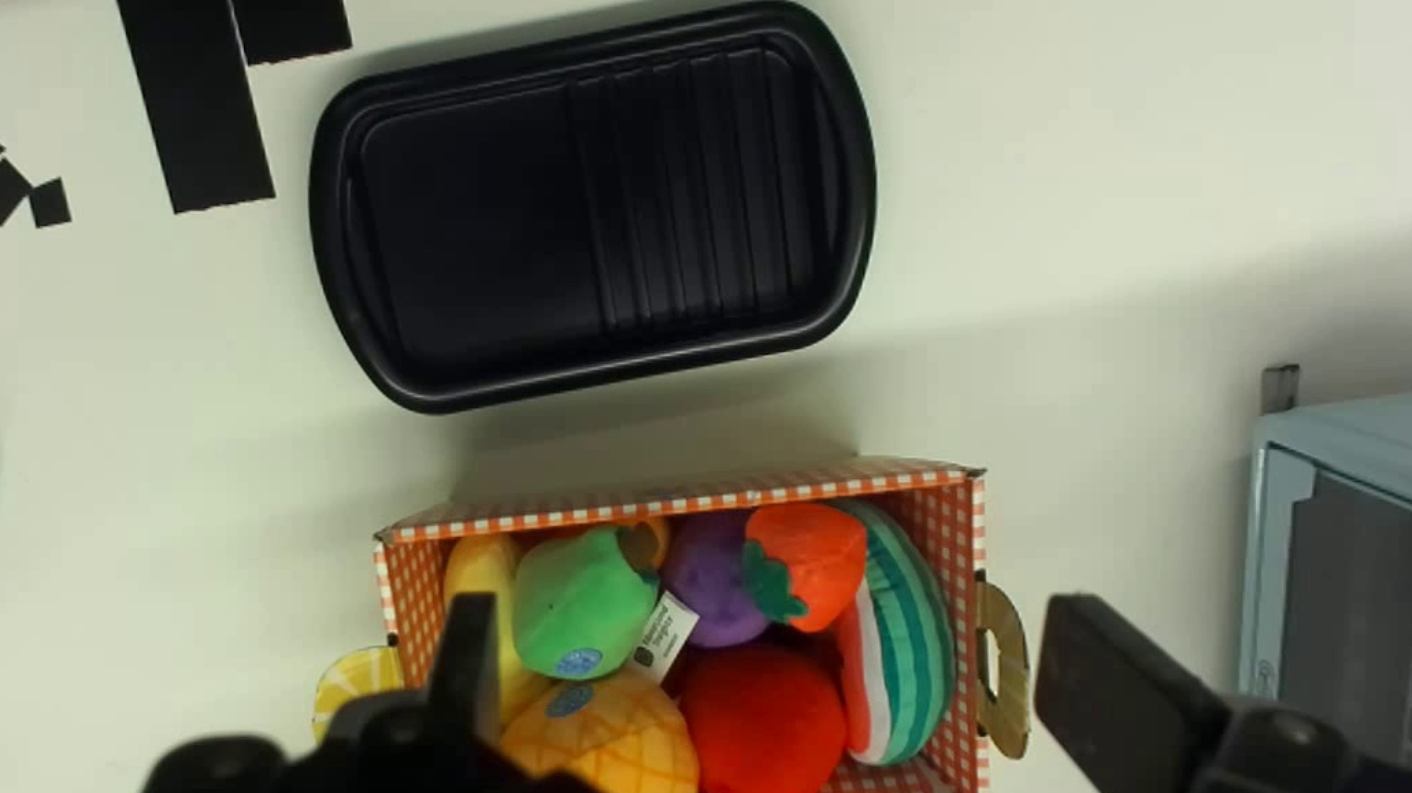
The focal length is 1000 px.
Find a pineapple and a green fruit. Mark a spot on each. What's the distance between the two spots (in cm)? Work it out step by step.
Pineapple: at (634, 753), depth ≈ 42.3 cm
Green fruit: at (588, 601), depth ≈ 41.9 cm
Offset across the image ≈ 6.7 cm
Depth offset = 42.3 − 41.9 = 0.4 cm
Straight-line distance = √(offset across the image² + depth offset²) = √(6.7² + 0.4²) = 6.7 cm
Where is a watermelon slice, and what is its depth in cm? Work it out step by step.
Position in the image: (910, 644)
Edges: (834, 638), (946, 621)
Apparent span = √((946 − 834)² + (638 − 621)²) = 113 px
Real span ≈ 4.9 cm
Depth = focal length × real span / apparent span = 1000 × 4.9 / 113 = 43.4 cm
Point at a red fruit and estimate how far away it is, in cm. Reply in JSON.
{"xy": [764, 733], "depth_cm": 44.9}
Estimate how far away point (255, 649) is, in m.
0.555
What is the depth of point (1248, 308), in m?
0.496
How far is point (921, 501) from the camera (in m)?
0.464
